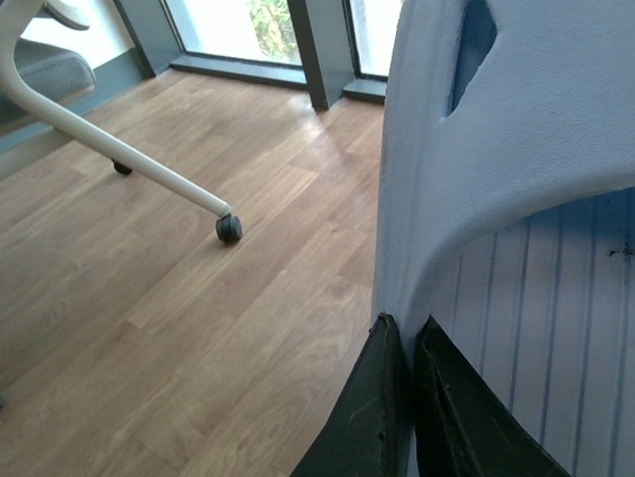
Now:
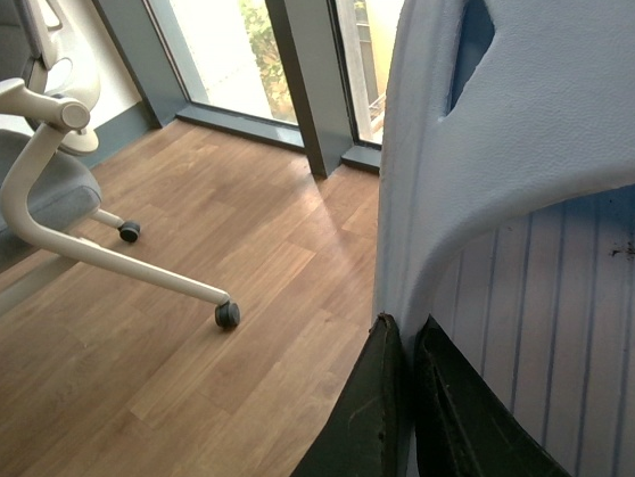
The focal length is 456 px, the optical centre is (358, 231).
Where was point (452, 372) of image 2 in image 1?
on the gripper
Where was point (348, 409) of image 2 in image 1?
on the gripper
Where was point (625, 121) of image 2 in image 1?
on the gripper
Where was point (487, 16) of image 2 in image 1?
on the gripper
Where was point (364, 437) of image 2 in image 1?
on the gripper
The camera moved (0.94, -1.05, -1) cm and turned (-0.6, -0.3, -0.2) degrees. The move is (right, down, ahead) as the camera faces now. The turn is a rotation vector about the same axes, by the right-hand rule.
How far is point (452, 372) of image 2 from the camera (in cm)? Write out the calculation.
Same point in image 1: it moves with the camera, so can't triangulate
Depth by eye ≈ 7.8 cm
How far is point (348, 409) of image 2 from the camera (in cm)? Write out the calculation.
Same point in image 1: it moves with the camera, so can't triangulate
Depth by eye ≈ 7.0 cm
